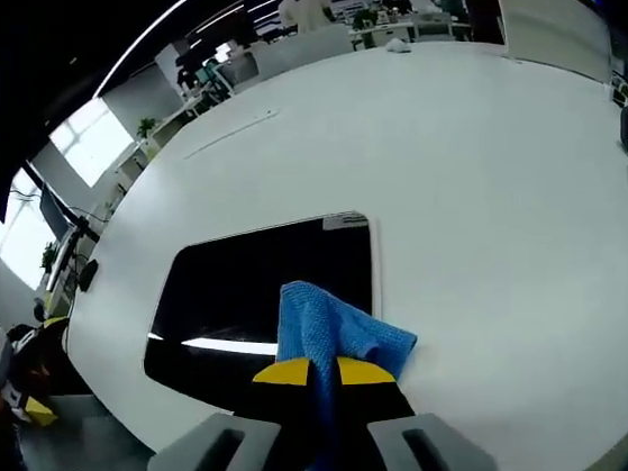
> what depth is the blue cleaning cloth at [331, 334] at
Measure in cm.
about 10.7 centimeters
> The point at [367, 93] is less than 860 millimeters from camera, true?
yes
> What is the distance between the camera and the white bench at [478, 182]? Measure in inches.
about 6.7 inches
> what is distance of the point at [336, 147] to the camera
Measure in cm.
about 27.8 centimeters
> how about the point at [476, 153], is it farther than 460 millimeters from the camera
no
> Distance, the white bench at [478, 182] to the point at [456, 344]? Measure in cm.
about 14.2 centimeters
